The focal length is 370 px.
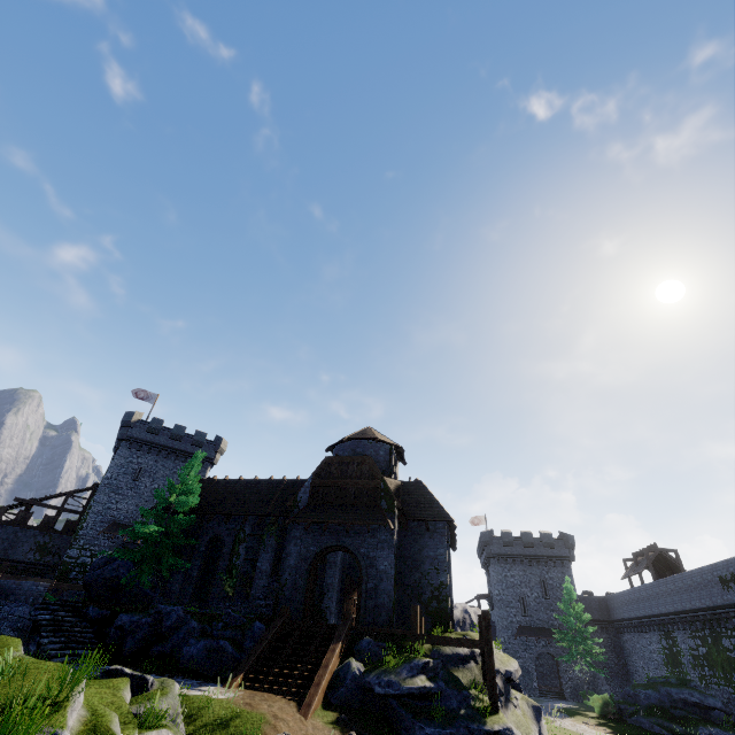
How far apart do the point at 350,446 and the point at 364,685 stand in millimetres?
15843

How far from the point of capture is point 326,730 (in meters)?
11.0

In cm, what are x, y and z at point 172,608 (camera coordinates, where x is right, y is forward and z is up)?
(-881, 1664, -1089)

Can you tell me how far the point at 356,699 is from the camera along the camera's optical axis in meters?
12.9

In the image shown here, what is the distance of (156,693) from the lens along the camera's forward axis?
9594mm

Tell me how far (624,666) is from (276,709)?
51.8 metres

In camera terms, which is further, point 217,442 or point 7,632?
point 217,442

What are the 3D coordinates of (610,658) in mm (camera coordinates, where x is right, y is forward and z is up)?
(28957, 43812, -34708)

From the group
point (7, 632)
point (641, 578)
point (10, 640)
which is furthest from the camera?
point (641, 578)

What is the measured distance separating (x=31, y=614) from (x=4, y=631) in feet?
2.91

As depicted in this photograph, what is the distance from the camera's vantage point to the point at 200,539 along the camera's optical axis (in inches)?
1005

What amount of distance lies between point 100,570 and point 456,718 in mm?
20603

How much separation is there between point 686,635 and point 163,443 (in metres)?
54.2

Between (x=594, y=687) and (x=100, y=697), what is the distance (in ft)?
173

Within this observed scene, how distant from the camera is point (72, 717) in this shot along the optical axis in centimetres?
662

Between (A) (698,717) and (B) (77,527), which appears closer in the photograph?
(A) (698,717)

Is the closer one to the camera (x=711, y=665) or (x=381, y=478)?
(x=381, y=478)

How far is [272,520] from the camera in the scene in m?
25.1

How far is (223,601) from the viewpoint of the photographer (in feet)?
74.6

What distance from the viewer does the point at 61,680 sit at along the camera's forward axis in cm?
675

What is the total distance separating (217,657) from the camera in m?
14.5

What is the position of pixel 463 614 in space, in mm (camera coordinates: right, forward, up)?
(7021, 26906, -18120)

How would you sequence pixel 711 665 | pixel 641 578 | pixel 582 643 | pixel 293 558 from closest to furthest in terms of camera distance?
pixel 293 558, pixel 711 665, pixel 582 643, pixel 641 578
